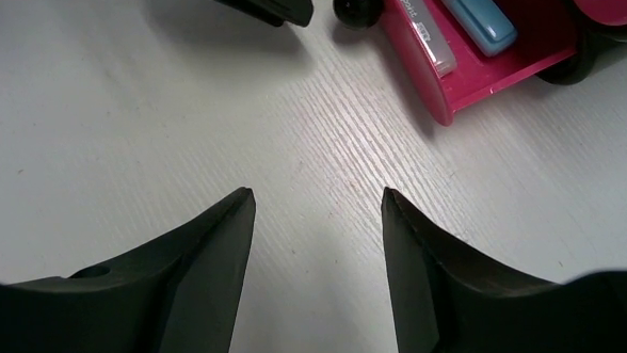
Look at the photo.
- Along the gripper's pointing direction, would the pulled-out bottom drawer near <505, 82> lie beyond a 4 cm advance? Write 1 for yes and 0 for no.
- 1
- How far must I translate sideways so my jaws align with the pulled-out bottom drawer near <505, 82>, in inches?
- 3.9 in right
